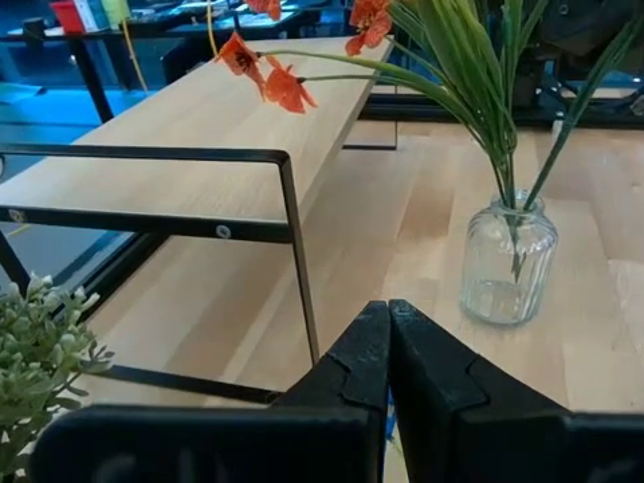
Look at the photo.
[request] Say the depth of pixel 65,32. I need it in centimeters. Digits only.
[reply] 207.2
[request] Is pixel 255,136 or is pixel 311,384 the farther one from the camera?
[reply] pixel 255,136
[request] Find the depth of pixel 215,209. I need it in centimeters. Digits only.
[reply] 22.8
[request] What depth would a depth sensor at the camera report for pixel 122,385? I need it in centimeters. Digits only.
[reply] 32.1
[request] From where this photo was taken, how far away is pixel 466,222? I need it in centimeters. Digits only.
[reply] 45.1
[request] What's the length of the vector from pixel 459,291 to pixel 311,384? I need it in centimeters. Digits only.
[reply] 33.0
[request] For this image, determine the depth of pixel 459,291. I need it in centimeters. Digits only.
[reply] 37.1
